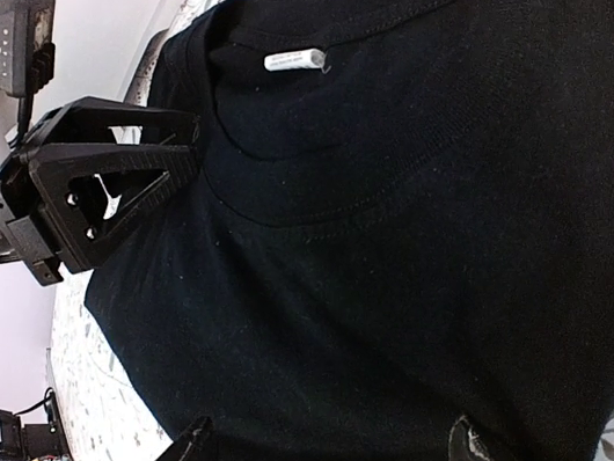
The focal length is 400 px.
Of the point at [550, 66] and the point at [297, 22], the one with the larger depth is the point at [297, 22].
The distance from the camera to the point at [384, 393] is 101 millimetres.
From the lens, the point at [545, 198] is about 76 millimetres away.
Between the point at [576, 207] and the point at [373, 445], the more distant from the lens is the point at [373, 445].
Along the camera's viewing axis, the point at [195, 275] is 173 millimetres out.
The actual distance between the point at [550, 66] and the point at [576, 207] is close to 34 millimetres.
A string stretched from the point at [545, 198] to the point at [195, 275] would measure 144 millimetres.
